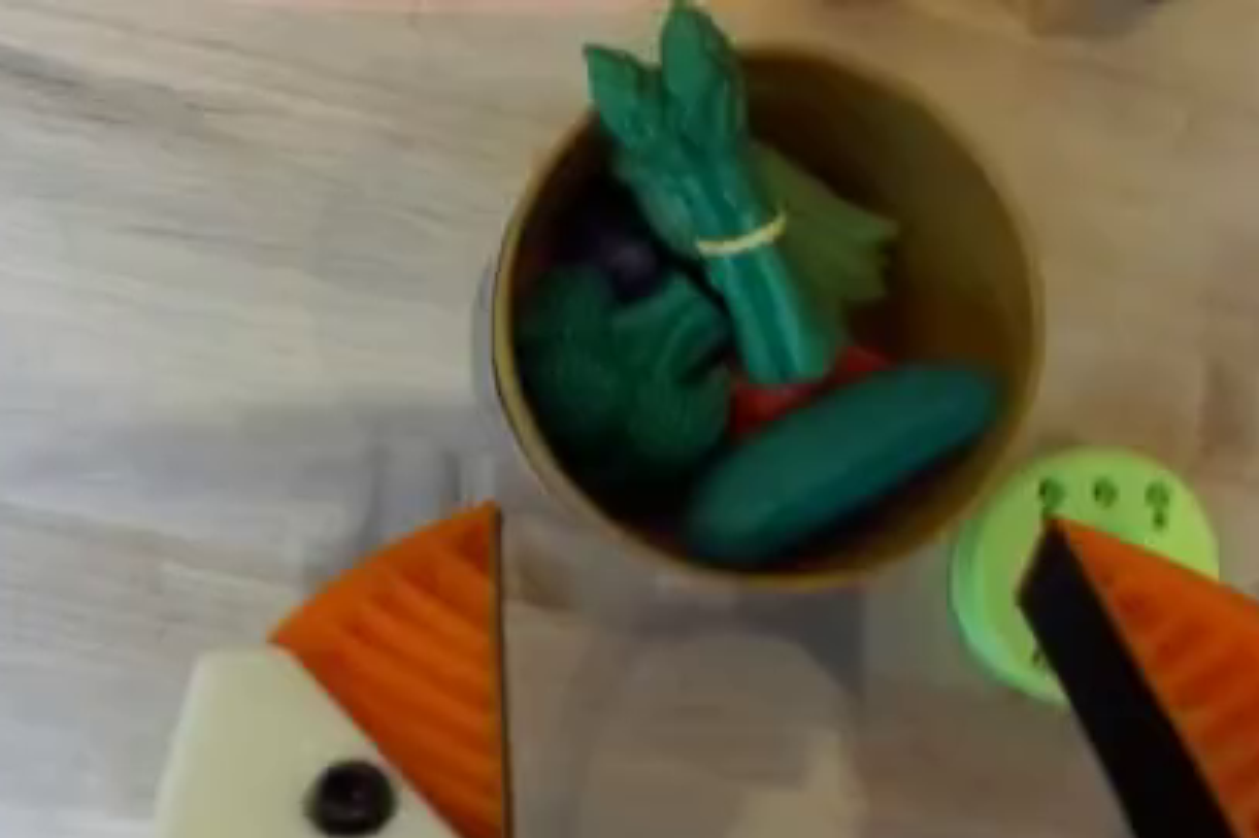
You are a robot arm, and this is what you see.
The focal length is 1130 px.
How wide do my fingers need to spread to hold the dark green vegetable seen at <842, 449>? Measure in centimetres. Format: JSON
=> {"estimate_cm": 3.2}
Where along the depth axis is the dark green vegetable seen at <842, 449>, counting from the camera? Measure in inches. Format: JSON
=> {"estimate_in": 11.6}
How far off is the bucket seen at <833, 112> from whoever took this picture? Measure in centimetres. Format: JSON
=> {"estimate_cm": 32.4}
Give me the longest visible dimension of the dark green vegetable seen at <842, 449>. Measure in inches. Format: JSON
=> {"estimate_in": 3.7}
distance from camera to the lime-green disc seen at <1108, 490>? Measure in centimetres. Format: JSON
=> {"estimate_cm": 39.9}
